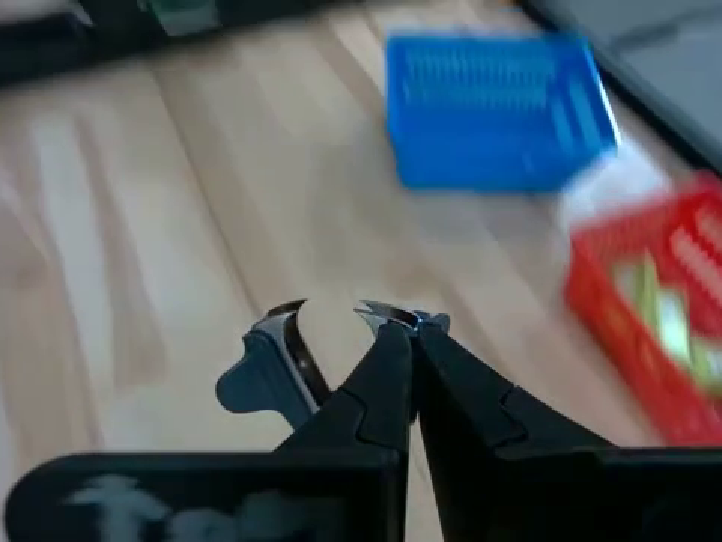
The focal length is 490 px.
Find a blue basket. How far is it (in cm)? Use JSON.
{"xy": [500, 115], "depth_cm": 40.3}
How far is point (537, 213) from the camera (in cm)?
35.5
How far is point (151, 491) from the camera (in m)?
0.036
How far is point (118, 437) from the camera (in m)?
0.260
